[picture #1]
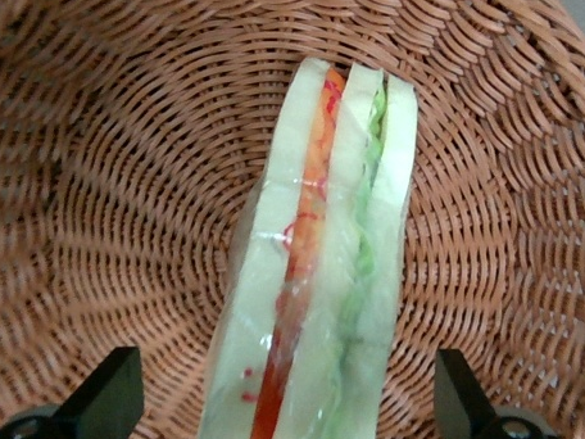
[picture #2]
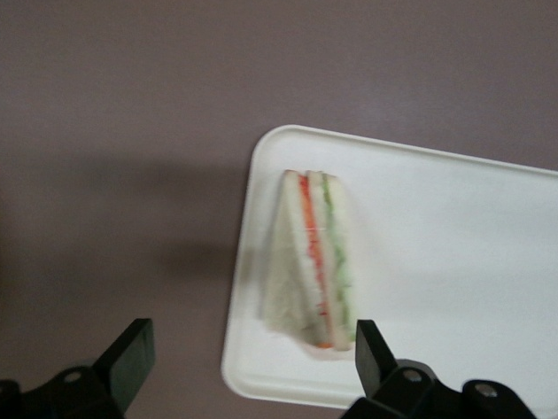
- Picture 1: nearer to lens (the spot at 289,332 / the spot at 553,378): The spot at 289,332.
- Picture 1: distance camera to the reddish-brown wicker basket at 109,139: 0.227m.
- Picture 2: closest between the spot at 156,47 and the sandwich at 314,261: The sandwich at 314,261.
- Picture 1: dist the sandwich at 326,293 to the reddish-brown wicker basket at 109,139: 0.137m.
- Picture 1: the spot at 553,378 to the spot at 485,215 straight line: 0.074m.
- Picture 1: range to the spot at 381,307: 0.146m.
